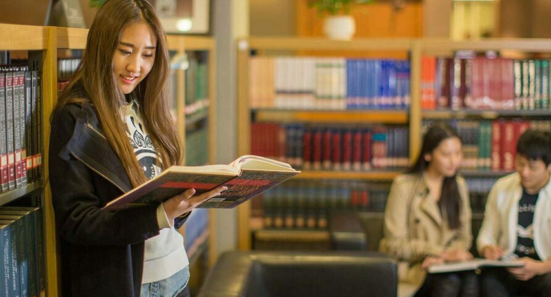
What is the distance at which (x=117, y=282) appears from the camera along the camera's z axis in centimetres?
157

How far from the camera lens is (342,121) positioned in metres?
4.34

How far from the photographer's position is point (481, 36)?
1129 cm

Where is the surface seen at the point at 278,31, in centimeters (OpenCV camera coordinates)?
(3, -124, 734)

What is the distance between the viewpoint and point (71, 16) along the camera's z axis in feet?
7.21

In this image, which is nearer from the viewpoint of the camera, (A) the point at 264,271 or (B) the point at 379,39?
(A) the point at 264,271

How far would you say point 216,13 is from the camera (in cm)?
401

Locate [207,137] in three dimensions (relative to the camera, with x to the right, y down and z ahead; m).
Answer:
(-0.38, -0.06, 3.90)

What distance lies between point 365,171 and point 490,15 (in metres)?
8.56

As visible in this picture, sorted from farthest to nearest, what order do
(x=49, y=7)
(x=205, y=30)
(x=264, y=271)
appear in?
(x=205, y=30), (x=264, y=271), (x=49, y=7)

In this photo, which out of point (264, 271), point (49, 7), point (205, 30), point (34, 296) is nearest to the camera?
point (34, 296)

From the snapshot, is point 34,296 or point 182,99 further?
point 182,99

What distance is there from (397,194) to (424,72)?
850 millimetres

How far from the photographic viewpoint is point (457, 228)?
11.4ft

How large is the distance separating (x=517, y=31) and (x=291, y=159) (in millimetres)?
5914

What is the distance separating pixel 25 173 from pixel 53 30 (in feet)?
1.15

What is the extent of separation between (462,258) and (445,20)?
152 inches

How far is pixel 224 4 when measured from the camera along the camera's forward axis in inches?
158

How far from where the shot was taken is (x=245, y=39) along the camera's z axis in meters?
4.08

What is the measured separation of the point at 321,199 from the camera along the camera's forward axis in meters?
4.19

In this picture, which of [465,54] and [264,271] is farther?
[465,54]

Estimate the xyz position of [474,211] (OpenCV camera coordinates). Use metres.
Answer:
(1.17, 0.37, 4.02)

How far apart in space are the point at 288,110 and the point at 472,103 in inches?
42.5
